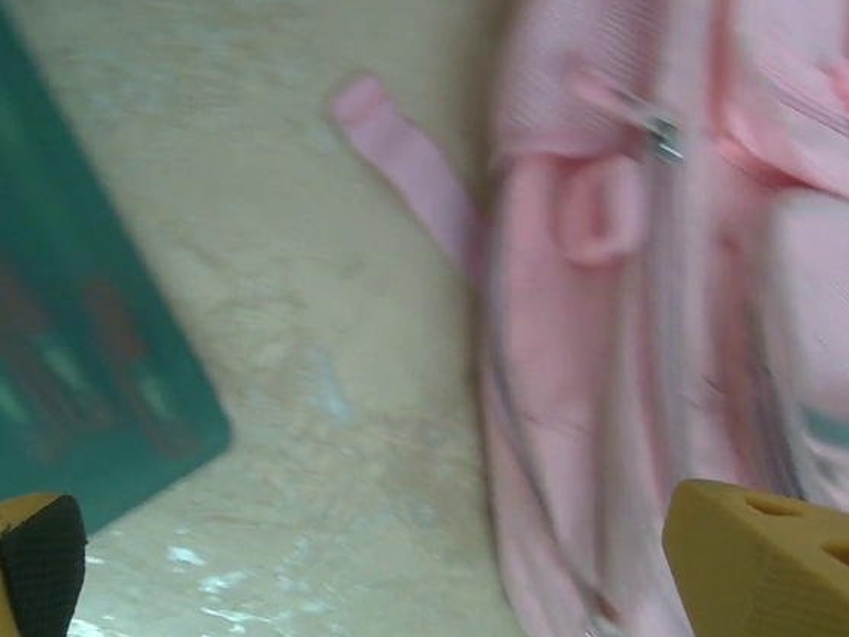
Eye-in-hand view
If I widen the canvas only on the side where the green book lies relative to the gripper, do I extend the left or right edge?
left

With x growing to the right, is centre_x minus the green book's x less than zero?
no

